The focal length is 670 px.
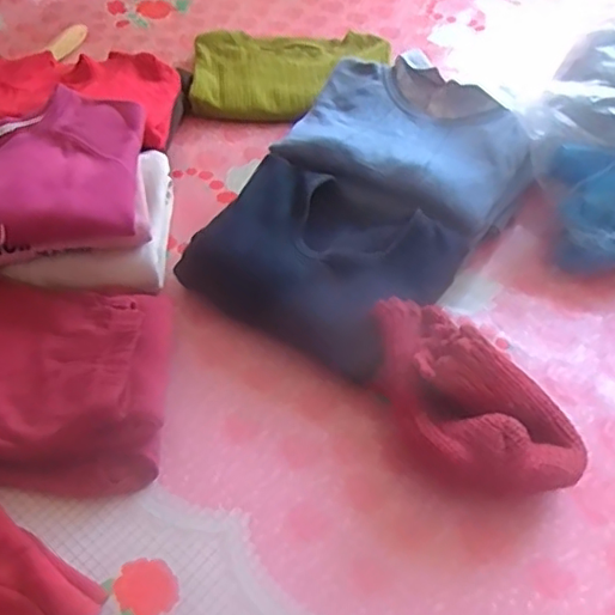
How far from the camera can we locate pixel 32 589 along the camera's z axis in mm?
543

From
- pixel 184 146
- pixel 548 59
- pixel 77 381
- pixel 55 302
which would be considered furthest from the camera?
pixel 548 59

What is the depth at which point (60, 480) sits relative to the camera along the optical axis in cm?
61.1

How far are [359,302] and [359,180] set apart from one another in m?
0.165

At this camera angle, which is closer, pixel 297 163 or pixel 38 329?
pixel 38 329

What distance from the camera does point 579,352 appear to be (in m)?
0.788

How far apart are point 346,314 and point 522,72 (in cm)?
68.9

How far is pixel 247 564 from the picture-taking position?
596mm

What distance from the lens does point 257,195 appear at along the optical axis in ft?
2.721

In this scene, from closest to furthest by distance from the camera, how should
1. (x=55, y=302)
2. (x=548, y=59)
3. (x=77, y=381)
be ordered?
1. (x=77, y=381)
2. (x=55, y=302)
3. (x=548, y=59)

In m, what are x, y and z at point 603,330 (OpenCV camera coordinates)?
(0.343, 0.029, 0.810)

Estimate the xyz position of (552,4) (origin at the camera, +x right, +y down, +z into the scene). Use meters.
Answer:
(0.463, -0.577, 1.359)

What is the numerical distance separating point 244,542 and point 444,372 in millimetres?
245

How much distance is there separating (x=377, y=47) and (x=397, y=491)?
82.0cm

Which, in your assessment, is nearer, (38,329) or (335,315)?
(38,329)

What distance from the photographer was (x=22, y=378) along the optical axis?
0.644 m

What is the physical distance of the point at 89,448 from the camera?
0.617 meters

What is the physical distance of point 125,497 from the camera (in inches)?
24.55

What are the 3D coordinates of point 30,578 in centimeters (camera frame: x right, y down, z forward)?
(-24.1, 23.6, 54.7)

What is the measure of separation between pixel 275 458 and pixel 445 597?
204 millimetres

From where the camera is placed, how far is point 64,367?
650 mm

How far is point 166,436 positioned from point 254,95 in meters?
0.629

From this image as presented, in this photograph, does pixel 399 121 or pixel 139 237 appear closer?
pixel 139 237
